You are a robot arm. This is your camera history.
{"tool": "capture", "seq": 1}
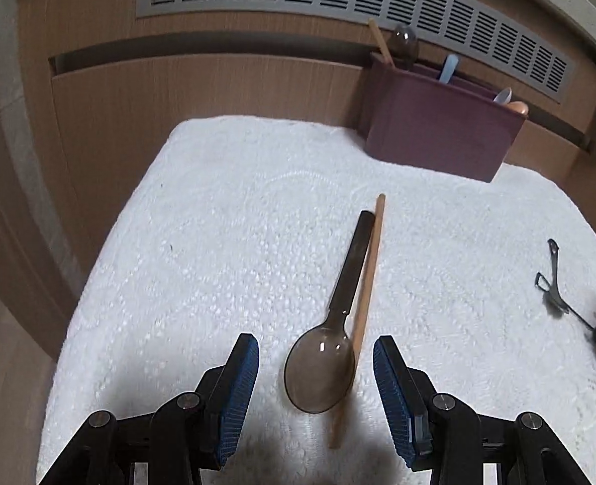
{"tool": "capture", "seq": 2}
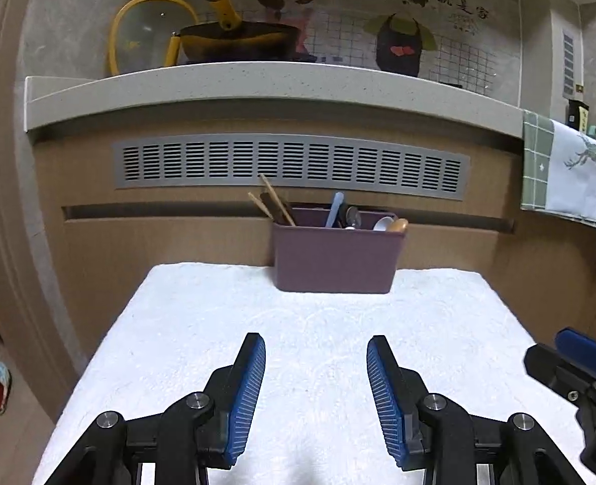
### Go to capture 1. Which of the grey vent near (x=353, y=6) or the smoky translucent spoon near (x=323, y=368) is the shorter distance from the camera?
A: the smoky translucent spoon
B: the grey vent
A: the smoky translucent spoon

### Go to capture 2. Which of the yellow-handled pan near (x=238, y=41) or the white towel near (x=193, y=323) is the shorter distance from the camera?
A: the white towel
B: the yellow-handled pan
A: the white towel

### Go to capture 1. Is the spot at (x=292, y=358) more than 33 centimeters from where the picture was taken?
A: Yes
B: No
B: No

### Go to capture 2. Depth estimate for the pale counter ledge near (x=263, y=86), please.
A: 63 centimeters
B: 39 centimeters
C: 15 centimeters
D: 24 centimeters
B: 39 centimeters

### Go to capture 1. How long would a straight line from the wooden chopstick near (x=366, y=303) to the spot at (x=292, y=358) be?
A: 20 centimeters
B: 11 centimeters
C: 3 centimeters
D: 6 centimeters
D: 6 centimeters

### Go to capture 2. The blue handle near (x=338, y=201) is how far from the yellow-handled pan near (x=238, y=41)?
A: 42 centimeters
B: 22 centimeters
A: 42 centimeters

